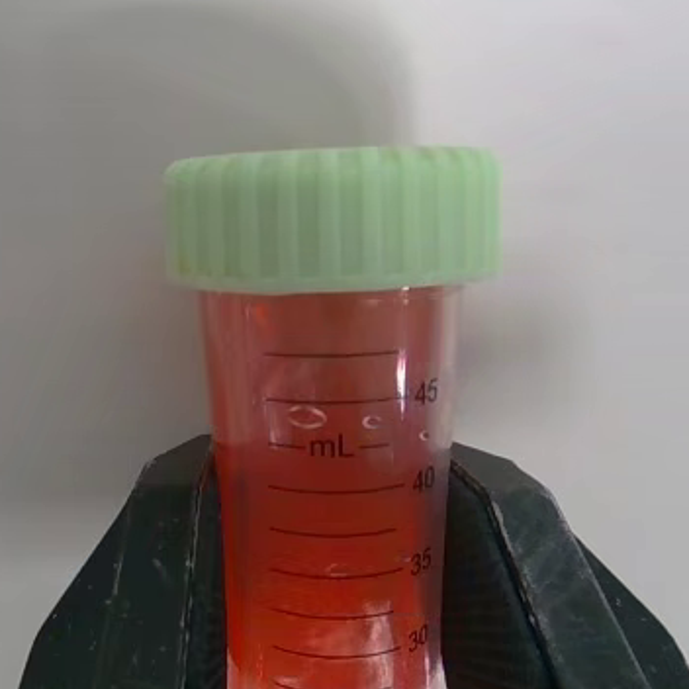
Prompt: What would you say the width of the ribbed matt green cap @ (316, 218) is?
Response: 1.3 cm

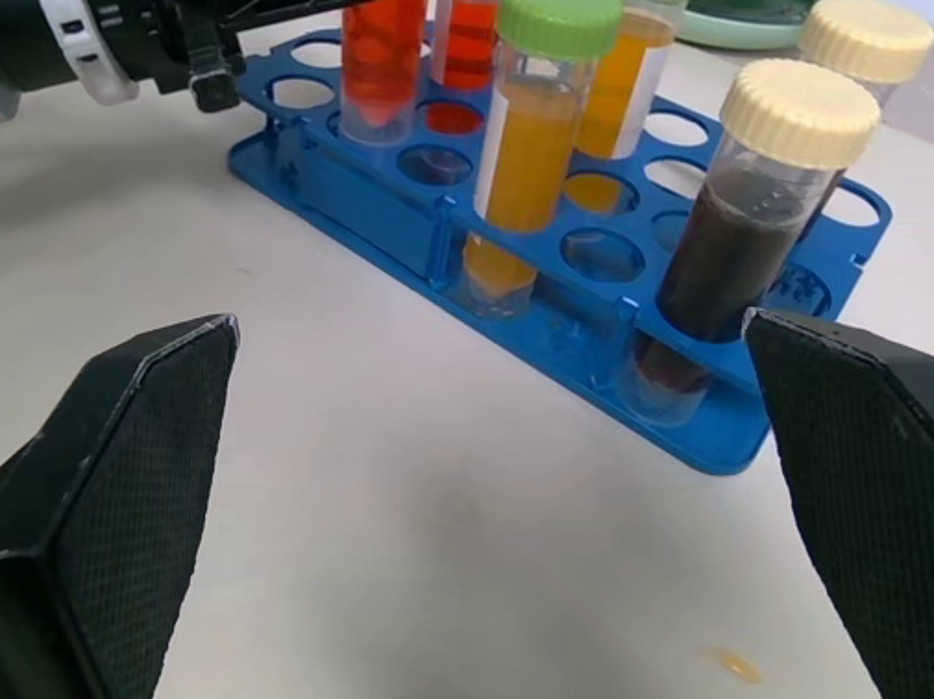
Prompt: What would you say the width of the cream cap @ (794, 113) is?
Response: 3.4 cm

